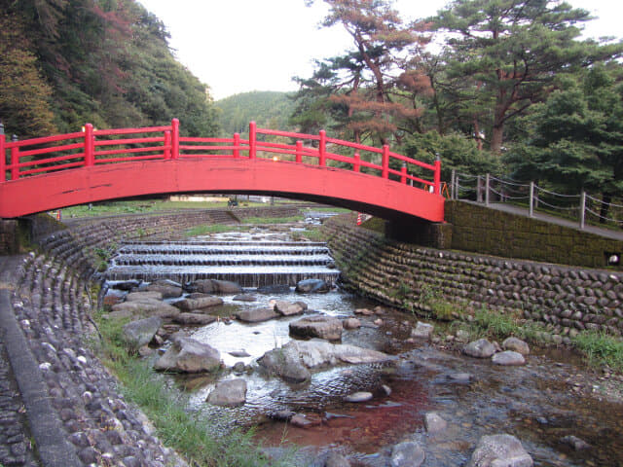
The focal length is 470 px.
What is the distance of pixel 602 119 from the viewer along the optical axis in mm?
12508

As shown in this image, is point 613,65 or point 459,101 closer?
point 613,65

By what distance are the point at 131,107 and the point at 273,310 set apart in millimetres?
29293

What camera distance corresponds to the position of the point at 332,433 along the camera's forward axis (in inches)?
255

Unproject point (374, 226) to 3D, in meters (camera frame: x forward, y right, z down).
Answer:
(18.69, 2.47, -0.29)

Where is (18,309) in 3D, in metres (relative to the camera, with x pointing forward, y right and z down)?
(6.72, -4.14, 1.08)

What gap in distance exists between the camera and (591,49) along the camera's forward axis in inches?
798

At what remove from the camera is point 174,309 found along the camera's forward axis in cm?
1206

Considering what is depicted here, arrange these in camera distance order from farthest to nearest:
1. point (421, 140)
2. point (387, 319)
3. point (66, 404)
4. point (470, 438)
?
point (421, 140), point (387, 319), point (470, 438), point (66, 404)

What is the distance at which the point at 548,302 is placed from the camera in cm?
1002

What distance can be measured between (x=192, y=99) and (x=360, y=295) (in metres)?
37.7

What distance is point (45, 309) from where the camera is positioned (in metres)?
7.76

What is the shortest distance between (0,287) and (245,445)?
16.4ft

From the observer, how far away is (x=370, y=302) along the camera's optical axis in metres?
14.0

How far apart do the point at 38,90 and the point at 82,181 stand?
13.7 meters

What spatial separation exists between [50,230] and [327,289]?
28.5ft

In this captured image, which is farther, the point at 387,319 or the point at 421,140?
the point at 421,140

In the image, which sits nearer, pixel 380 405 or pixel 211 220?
pixel 380 405

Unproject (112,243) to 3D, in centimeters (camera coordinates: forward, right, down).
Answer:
(1956, -820, 42)

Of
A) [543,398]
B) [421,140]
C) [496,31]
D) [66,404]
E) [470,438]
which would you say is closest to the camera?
[66,404]

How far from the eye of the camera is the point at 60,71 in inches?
1049

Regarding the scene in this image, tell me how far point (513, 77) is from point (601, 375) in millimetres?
18406

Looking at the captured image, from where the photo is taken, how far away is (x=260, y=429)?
647 centimetres
